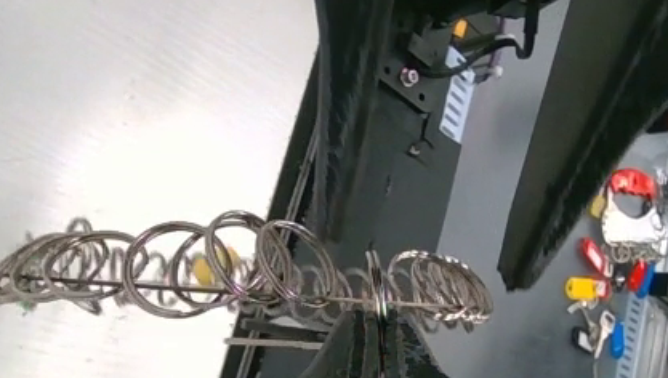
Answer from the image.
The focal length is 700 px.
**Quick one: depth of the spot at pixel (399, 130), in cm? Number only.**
52.5

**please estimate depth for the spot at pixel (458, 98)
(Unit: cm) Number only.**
57.4

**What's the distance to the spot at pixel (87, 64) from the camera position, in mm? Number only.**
375

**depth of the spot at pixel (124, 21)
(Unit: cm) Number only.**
38.9

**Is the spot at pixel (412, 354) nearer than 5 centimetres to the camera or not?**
No.

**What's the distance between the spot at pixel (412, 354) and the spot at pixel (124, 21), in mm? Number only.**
327

